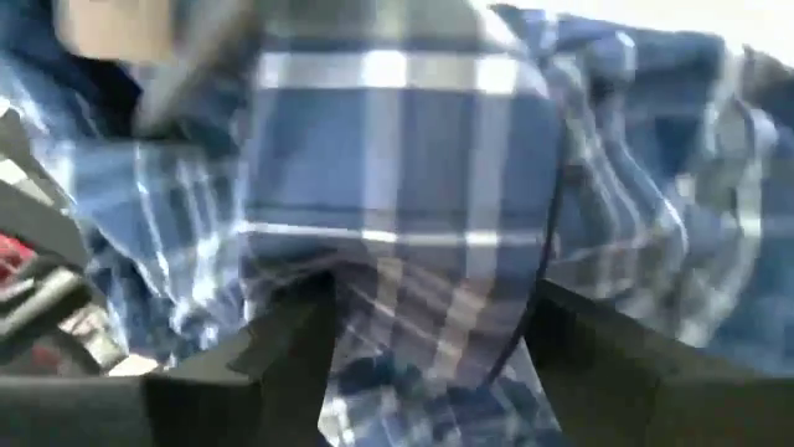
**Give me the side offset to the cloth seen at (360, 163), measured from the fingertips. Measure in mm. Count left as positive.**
17

